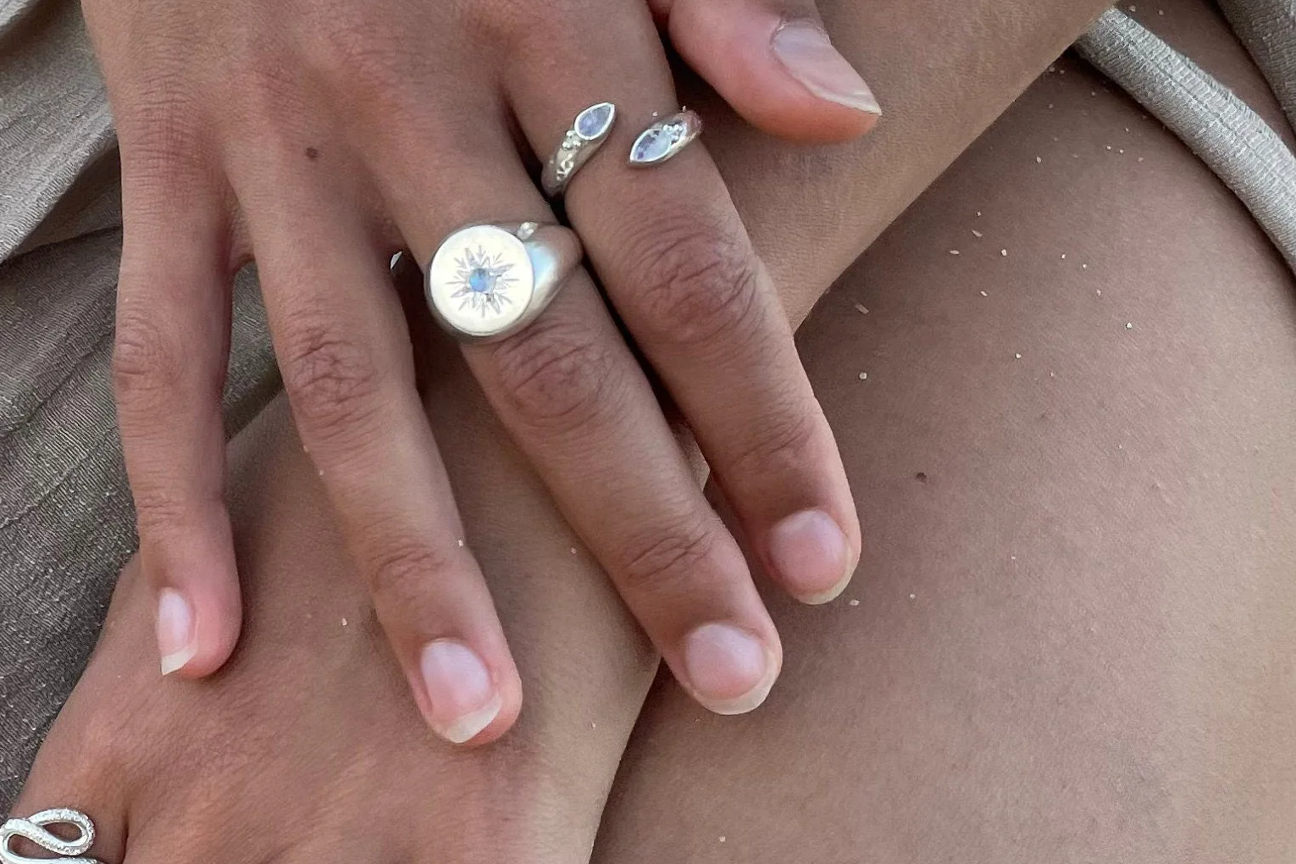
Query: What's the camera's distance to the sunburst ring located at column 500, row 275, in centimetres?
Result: 48.2 cm
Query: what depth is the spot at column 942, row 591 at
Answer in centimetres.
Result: 50.1 cm
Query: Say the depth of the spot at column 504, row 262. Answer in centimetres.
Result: 48.3 cm
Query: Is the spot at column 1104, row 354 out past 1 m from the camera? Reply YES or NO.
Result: NO
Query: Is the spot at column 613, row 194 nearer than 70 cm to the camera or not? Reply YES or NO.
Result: YES
